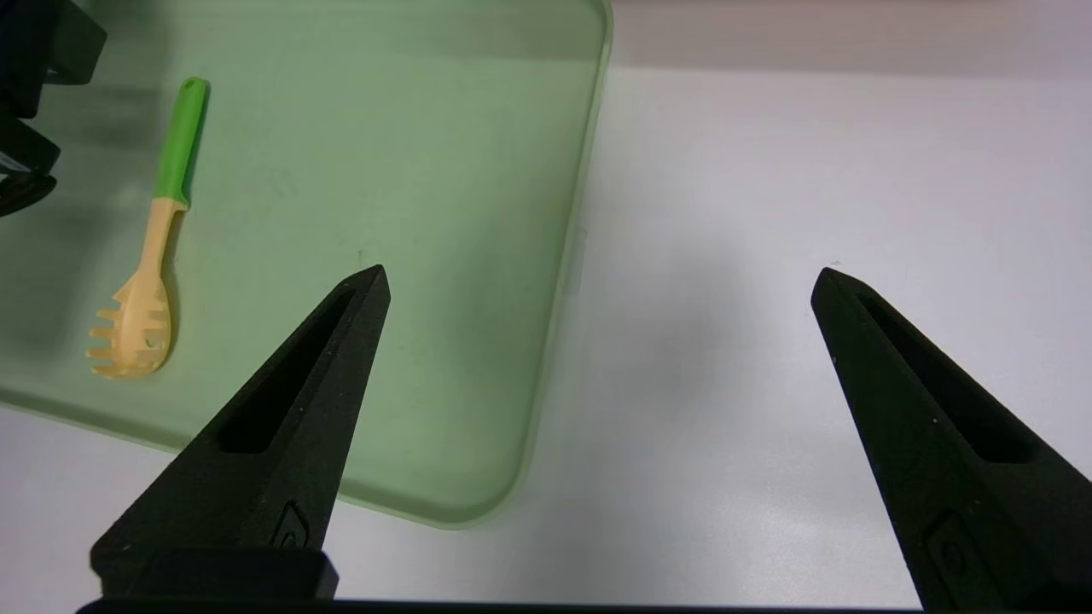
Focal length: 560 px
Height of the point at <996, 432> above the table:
152 mm
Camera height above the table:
241 mm
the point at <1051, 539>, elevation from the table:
166 mm
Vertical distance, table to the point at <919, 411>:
151 mm
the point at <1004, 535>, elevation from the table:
165 mm
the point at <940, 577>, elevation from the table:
151 mm
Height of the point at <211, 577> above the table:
192 mm
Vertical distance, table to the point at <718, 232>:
0 mm
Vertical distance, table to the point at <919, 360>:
143 mm
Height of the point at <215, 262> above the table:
0 mm
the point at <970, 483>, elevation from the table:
160 mm
